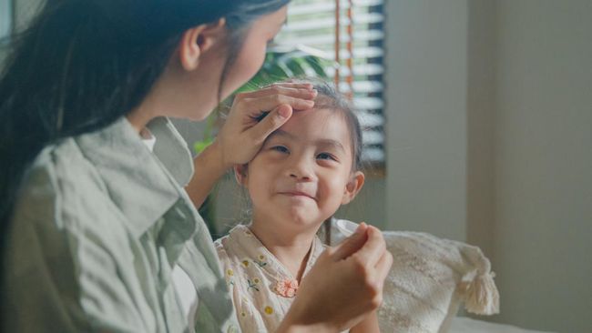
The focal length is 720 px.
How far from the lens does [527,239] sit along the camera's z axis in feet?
5.14

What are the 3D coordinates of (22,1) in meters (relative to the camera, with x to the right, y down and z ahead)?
(-0.14, -0.09, 0.37)

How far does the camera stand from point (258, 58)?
37 centimetres

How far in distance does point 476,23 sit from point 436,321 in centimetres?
77

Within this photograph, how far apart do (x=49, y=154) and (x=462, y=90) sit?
1.37 metres

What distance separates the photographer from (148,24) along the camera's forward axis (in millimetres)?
316

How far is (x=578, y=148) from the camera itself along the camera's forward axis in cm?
148

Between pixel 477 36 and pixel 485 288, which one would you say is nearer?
pixel 485 288

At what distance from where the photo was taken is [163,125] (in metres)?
0.42

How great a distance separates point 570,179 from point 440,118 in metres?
0.31

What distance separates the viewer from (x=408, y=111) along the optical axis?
5.48 feet

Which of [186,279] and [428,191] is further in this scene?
[428,191]

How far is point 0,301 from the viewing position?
29cm

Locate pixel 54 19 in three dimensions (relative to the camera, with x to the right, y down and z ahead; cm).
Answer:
(-11, -7, 32)

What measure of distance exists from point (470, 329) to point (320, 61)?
1.82ft

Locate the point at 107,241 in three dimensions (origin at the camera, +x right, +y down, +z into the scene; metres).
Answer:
(-0.08, 0.03, 0.29)

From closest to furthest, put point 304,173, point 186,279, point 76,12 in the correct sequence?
point 76,12
point 186,279
point 304,173

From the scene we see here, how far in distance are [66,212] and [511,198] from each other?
143 centimetres

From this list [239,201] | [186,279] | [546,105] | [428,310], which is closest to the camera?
[186,279]

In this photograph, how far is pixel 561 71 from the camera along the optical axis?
1.50m

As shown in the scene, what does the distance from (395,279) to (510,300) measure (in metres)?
0.61

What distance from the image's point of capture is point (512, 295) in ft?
5.24

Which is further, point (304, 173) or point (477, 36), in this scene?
point (477, 36)
